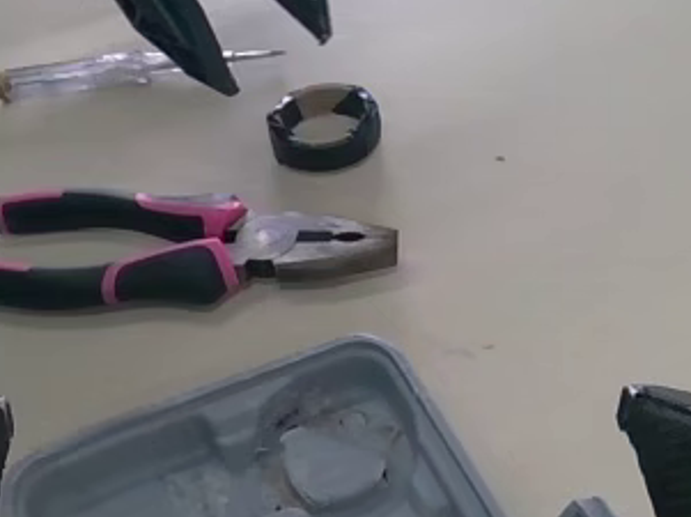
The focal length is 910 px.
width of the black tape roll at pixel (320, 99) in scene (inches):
1.7
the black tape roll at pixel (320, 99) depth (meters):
0.361
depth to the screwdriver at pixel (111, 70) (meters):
0.407
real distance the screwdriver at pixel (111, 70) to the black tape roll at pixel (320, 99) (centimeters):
10.3
